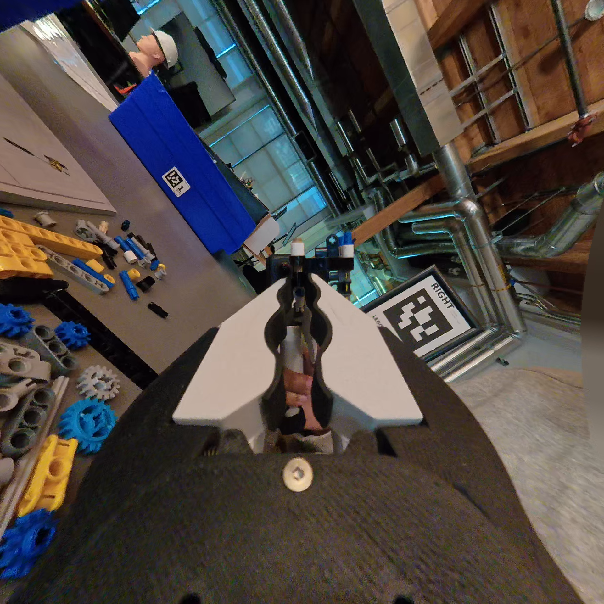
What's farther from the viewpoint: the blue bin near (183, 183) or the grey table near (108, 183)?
blue bin
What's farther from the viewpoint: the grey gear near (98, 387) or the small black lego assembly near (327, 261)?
small black lego assembly
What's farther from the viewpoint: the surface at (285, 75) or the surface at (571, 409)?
surface at (285, 75)
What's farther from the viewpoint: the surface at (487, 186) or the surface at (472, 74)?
surface at (487, 186)
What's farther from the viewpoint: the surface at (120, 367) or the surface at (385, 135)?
surface at (385, 135)
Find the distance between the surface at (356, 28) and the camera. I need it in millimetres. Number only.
3155
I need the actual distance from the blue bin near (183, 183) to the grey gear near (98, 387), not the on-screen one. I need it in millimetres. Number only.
427
